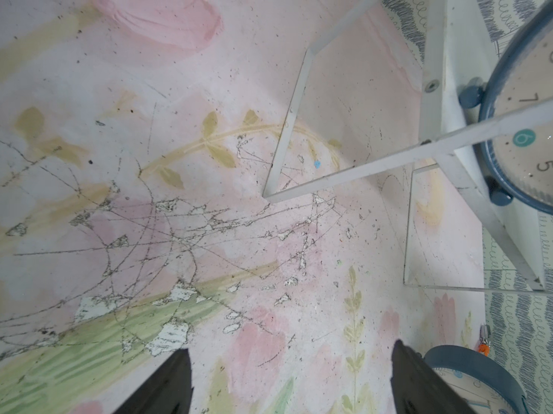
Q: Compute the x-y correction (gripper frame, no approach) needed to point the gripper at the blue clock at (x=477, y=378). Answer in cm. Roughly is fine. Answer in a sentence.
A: The alignment correction needed for the blue clock at (x=477, y=378) in the gripper frame is 23 cm to the right and 22 cm down.
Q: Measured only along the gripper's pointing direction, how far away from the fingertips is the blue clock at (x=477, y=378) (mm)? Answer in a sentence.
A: Along the tool axis, the blue clock at (x=477, y=378) sits beyond the tool tip by 133 mm.
